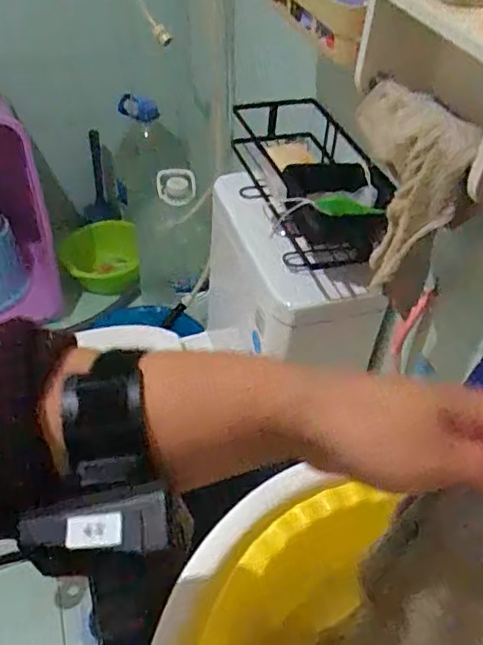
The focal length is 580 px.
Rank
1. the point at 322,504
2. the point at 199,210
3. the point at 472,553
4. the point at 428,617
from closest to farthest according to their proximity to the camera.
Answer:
1. the point at 472,553
2. the point at 428,617
3. the point at 322,504
4. the point at 199,210

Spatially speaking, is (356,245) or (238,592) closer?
(238,592)

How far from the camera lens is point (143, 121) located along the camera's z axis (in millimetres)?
1600

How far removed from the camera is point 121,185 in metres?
1.788

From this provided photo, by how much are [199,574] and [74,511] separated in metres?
0.261

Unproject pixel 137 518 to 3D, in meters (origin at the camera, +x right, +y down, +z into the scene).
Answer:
(-0.042, 0.080, 0.237)

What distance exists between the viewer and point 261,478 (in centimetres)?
54.4

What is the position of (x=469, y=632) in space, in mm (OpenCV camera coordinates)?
(122, 166, 315)

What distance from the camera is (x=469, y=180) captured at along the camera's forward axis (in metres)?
0.476

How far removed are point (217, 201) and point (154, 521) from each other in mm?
857

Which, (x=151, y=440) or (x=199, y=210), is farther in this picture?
(x=199, y=210)

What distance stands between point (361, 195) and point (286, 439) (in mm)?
589

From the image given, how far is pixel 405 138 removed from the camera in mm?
558

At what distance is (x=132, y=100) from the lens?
1.500 meters

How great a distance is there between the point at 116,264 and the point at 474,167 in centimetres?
150.8

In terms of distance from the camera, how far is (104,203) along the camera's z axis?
6.044 ft

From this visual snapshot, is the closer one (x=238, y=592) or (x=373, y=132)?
(x=238, y=592)

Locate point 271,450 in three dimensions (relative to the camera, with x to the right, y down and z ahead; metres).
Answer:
(0.014, 0.059, 0.266)

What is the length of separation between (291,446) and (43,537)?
0.112 metres

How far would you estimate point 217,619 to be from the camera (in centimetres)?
42.9

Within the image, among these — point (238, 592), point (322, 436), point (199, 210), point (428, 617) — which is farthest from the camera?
point (199, 210)

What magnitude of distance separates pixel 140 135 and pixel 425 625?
5.062 ft

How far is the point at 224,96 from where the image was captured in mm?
1376
